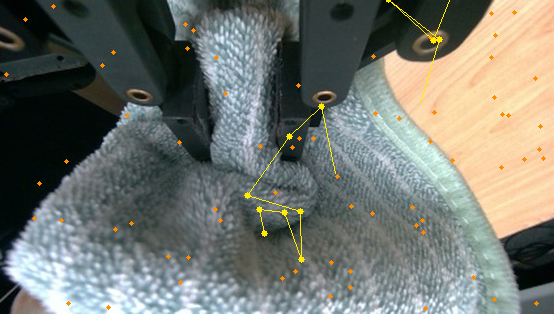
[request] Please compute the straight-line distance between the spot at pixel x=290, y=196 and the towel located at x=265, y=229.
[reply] Roughly 0.5 inches in a straight line.
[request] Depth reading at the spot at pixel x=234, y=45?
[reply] Looks like 3.0 inches.
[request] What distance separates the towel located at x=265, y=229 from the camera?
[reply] 3.4 inches from the camera.
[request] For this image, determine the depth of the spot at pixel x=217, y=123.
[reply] The camera is 3.4 inches from the spot at pixel x=217, y=123.
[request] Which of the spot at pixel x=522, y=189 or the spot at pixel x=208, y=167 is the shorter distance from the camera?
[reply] Should be the spot at pixel x=208, y=167.
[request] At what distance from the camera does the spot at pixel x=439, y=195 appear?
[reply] Estimated at 4.0 inches.
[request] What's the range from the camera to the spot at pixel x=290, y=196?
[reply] The spot at pixel x=290, y=196 sits about 3.5 inches away.
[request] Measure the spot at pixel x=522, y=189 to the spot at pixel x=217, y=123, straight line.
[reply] 13.8 inches or so.
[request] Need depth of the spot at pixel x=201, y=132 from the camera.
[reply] It's roughly 3.2 inches from the lens.
